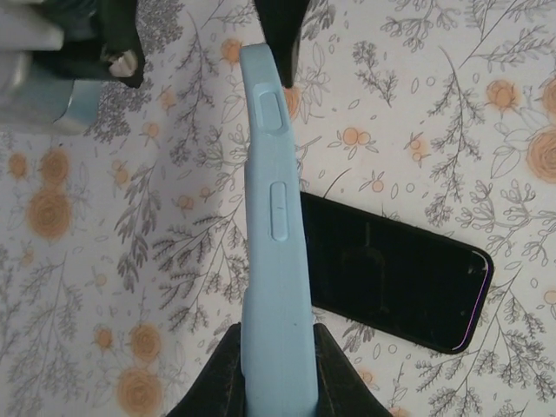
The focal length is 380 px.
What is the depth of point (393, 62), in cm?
27.8
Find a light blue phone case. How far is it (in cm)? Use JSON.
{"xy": [279, 351], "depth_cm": 6.6}
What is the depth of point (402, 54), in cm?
27.7
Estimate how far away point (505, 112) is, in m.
0.261
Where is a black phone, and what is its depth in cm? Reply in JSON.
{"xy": [399, 278], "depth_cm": 26.1}
